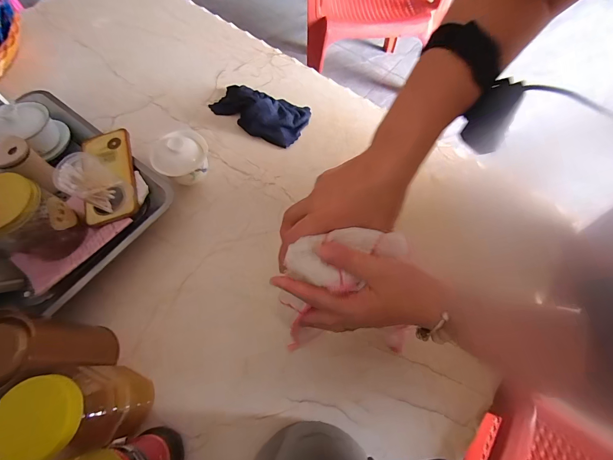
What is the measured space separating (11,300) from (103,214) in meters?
0.15

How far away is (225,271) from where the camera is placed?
47.9 cm

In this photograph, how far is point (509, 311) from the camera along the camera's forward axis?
0.50m

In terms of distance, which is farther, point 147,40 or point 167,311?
point 147,40

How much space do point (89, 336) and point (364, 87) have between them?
1323 millimetres

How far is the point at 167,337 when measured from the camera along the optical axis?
0.43m

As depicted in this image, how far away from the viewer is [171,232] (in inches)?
19.46

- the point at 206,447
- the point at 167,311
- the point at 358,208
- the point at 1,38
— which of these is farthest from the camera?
the point at 1,38

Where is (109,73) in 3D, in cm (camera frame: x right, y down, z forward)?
(-43.0, -34.1, 66.4)

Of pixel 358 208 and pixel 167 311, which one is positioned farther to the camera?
pixel 167 311

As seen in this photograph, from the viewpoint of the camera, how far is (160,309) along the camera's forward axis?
450 mm

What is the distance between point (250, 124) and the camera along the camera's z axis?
586 mm

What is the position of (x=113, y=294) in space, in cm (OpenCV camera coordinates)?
(-29.0, 9.6, 45.5)

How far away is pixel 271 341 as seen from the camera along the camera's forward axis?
44.2 cm

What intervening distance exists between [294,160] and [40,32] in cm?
74.5

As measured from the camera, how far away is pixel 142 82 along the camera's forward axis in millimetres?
667

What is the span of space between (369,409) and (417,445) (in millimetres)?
72

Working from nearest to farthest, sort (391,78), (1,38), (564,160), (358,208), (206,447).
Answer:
(358,208), (206,447), (564,160), (1,38), (391,78)

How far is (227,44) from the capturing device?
2.302ft

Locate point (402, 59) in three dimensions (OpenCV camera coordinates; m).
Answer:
(0.435, -0.775, 1.382)

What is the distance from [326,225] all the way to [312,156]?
34.2 centimetres

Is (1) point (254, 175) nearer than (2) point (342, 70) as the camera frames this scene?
Yes

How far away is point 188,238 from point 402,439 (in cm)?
41.7
